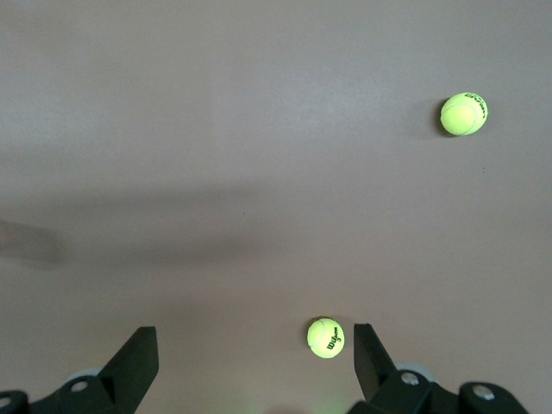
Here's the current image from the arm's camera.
How far is the ball near 325,337 from where the picture was taken?
0.593 metres.
Tell me if the spot at 434,260 is nearer to the camera than 0.4 metres. Yes or no?
No.
How far back from the lens is the spot at 156,220?
0.600 metres.
Would you say the spot at 34,323 sits under 0.5 metres away from the camera? Yes or no?
No.
What's the camera depth reading for the spot at 66,280?
0.623 metres.
depth from camera for the spot at 106,285
0.626 metres.
